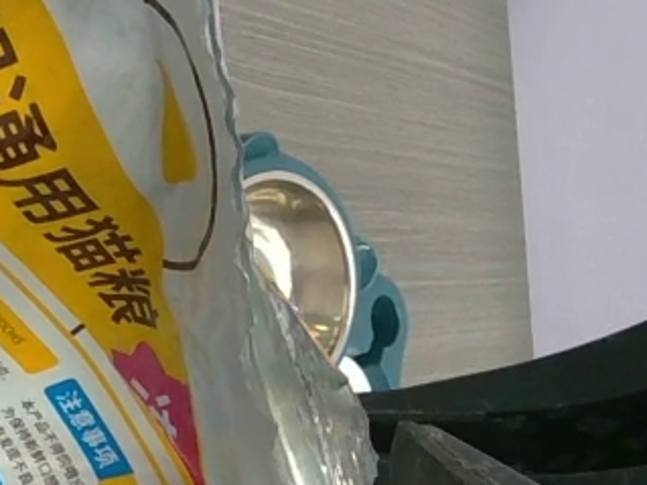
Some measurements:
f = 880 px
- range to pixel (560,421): 18.9 cm
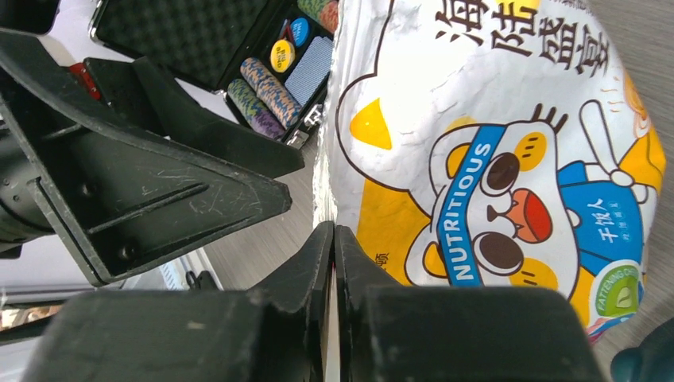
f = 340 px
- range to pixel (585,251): 18.2 cm
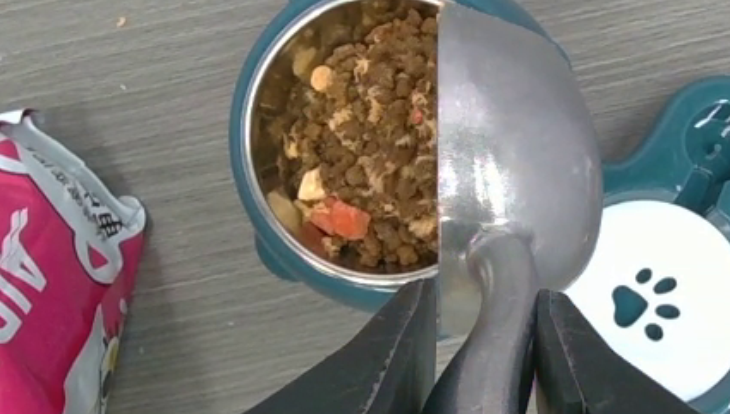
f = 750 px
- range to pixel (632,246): 31.6 cm
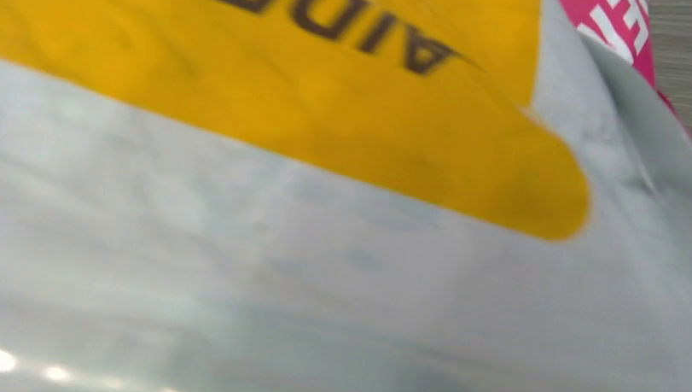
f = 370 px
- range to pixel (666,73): 21.0 cm
